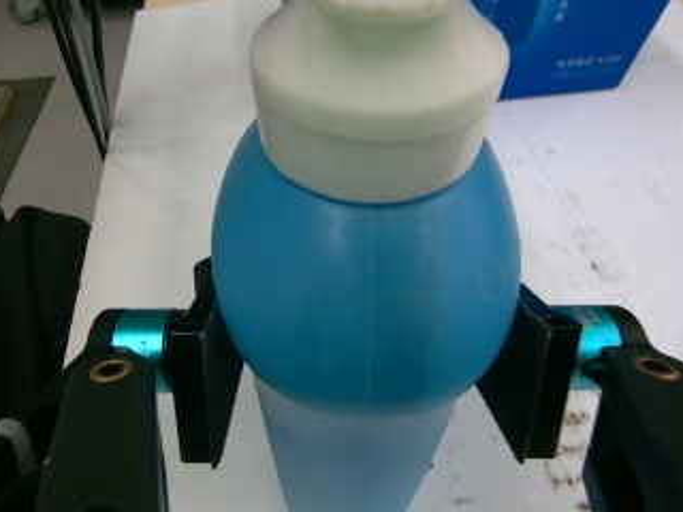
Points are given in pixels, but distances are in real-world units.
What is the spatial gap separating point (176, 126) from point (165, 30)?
0.485 ft

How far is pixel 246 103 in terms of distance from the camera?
14.23 inches

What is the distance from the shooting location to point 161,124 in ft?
1.140

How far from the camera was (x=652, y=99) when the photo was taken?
36.2 cm

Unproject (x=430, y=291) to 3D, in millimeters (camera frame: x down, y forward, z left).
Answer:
(4, 52, -10)

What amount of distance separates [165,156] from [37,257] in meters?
0.126

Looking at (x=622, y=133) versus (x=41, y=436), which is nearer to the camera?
(x=41, y=436)

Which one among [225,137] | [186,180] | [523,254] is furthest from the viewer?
[225,137]

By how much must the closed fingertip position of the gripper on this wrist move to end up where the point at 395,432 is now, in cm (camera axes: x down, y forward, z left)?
(1.9, -4.4, -0.9)

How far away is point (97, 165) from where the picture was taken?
123.9cm

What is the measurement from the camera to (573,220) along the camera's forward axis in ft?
0.962

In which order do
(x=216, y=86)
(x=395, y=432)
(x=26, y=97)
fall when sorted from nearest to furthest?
(x=395, y=432)
(x=216, y=86)
(x=26, y=97)

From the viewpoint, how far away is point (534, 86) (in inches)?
13.97

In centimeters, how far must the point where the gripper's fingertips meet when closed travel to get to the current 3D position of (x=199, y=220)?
20.2

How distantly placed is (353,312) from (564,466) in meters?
0.203

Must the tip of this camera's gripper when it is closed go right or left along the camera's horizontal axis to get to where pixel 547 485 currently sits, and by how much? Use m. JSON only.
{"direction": "right", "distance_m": 0.088}

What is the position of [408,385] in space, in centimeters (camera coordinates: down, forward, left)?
(1.5, 5.6, -0.8)

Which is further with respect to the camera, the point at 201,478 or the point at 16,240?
the point at 16,240

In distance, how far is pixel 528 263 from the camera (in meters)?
0.274

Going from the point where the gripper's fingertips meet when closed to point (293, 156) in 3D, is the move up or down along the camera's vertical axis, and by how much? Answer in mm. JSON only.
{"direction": "up", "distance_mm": 17}

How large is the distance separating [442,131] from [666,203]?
32.0cm

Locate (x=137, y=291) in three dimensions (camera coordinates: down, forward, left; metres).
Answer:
(0.020, 0.259, 0.118)

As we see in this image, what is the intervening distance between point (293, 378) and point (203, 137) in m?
0.314

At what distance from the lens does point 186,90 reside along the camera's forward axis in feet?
1.223

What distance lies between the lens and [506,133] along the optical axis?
1.117 feet

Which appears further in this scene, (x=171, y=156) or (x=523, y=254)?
(x=171, y=156)

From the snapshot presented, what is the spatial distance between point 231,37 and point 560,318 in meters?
0.428
